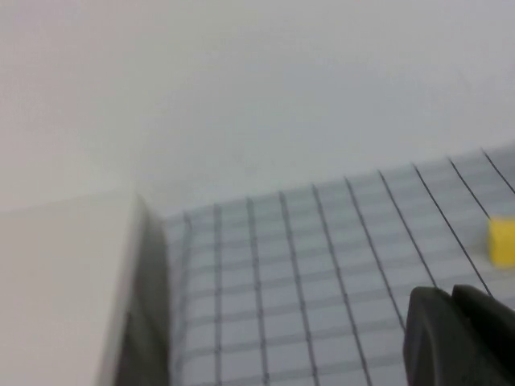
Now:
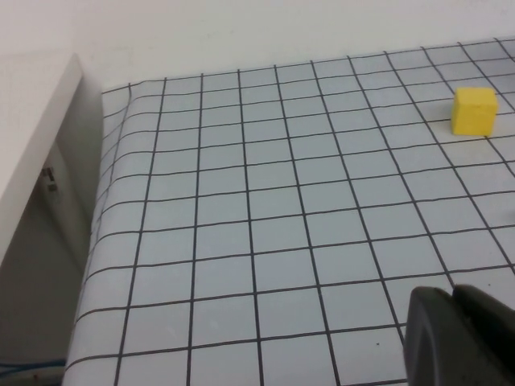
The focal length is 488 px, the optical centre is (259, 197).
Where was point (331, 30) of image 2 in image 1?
[366, 153]
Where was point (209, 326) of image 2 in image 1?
out of view
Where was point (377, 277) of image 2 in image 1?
out of view
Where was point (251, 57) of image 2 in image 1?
[292, 180]
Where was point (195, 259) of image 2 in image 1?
out of view
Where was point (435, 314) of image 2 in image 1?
on the gripper
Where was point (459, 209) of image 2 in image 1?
hidden
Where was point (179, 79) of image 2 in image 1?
[227, 202]
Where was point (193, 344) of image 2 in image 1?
out of view
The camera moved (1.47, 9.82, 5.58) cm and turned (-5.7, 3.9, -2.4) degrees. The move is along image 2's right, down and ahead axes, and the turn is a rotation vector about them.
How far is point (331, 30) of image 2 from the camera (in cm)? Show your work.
Same point in image 1: (366, 153)
Lens distortion: small
Without the rotation = (366, 153) rotated by (5.7, -3.9, 2.4) degrees = (336, 108)
Parallax in y = 108 - 30 = 78 px
Pixels from centre = 108 - 197 = -89 px
Depth = (focal length · move down - pixels from centre · move ahead) / parallax = (488 · 9.82 - (-89) · 5.58) / 78 = (4792.16 - (-496.62)) / 78 = 5288.78 / 78 = 67.8 cm
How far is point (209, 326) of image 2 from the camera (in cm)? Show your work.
Same point in image 1: out of view, so can't triangulate
Depth ≈ 37.4 cm
